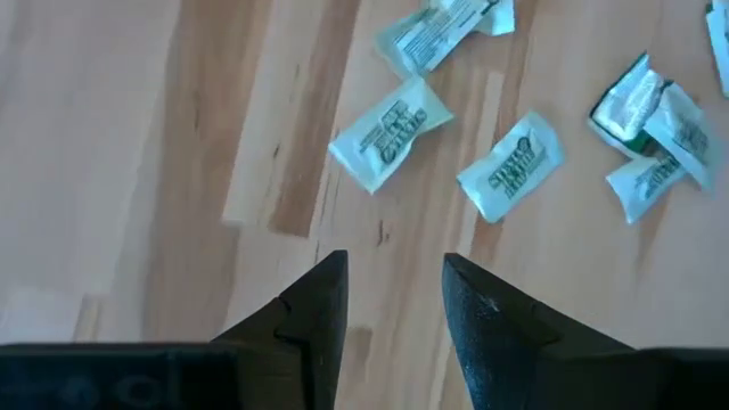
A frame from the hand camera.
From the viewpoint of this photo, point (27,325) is 170 millimeters away.
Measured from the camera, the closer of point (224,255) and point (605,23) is point (224,255).
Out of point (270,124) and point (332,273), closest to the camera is point (332,273).
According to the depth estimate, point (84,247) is 174 millimeters from the camera.
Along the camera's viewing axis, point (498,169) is 200 millimeters out.
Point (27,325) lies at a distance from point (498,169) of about 243 millimeters.
